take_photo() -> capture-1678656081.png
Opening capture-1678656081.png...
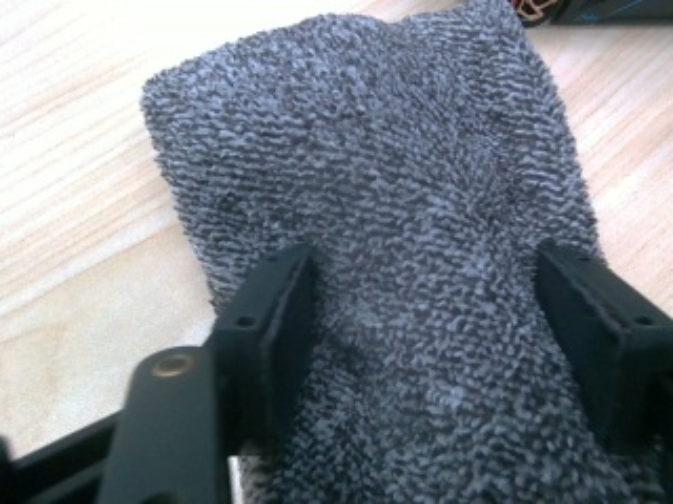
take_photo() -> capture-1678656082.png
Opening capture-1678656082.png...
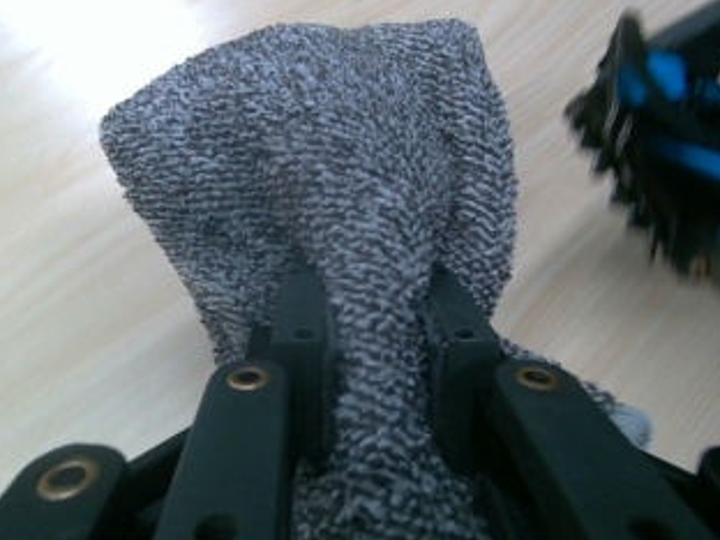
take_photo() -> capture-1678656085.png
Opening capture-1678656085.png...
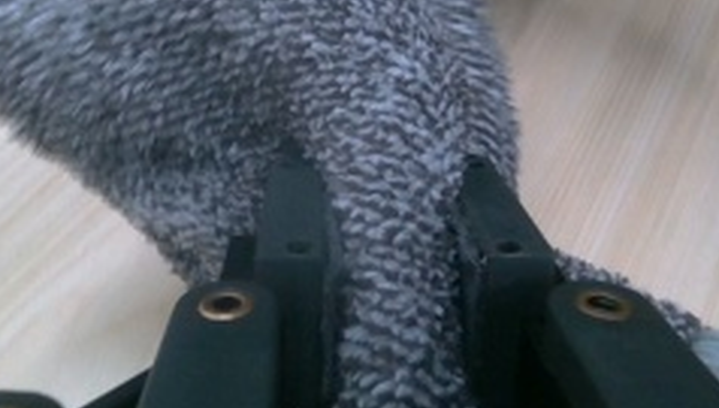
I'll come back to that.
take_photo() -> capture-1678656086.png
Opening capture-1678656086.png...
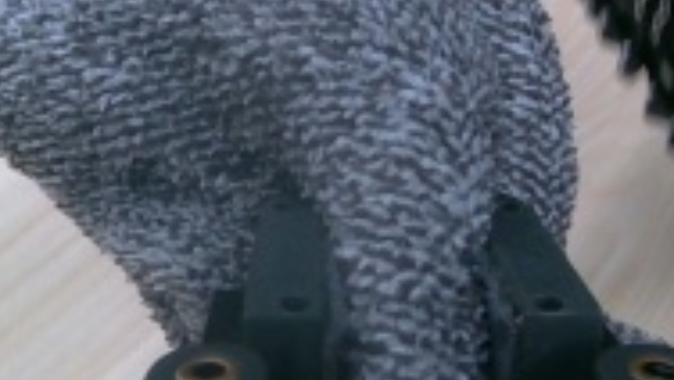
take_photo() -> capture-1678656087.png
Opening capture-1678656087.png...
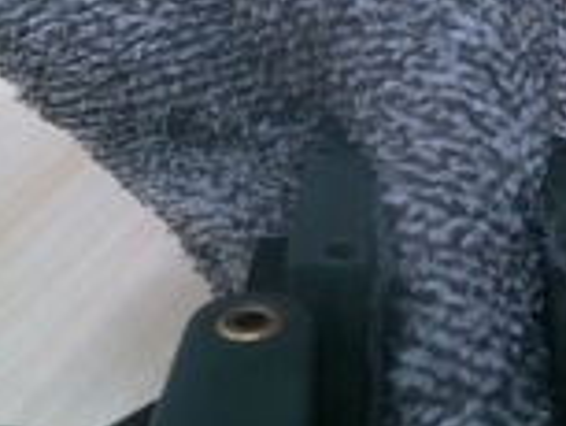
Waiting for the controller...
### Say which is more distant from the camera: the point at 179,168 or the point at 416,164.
the point at 179,168

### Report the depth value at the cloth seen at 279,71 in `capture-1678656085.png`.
9.2 centimeters

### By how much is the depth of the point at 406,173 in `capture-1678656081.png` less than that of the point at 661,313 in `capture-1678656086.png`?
14.4 centimeters

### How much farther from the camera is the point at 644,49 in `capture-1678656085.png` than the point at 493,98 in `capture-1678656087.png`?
16.9 centimeters

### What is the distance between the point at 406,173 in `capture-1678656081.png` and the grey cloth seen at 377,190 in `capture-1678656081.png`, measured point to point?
0.7 centimeters

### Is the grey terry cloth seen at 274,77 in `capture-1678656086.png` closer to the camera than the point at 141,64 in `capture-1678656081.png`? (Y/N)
Y

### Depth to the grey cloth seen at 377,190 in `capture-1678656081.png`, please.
8.7 centimeters

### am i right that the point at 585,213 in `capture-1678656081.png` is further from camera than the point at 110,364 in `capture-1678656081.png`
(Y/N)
N

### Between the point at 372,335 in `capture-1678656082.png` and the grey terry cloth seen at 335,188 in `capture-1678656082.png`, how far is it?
2.8 centimeters

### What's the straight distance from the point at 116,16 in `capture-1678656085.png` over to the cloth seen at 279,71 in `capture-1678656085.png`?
2.6 centimeters

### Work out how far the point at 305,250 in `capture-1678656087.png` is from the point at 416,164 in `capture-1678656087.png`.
1.8 centimeters

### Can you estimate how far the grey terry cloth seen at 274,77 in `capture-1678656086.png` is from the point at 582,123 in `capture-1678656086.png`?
20.2 centimeters

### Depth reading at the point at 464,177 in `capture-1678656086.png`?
9.1 centimeters

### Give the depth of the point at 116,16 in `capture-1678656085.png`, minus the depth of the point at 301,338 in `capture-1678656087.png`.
2.5 centimeters

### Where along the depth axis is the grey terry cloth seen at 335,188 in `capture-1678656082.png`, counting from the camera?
9.1 centimeters

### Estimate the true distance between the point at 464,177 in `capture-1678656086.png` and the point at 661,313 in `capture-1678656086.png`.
16.7 centimeters

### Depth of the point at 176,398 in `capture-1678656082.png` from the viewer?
17.3 centimeters

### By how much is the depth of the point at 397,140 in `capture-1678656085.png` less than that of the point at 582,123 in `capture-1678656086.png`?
18.3 centimeters

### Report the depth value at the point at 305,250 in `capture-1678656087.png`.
7.7 centimeters

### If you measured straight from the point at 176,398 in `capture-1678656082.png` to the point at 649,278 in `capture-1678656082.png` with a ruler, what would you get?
19.5 centimeters

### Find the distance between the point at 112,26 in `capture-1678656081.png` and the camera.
16.7 centimeters

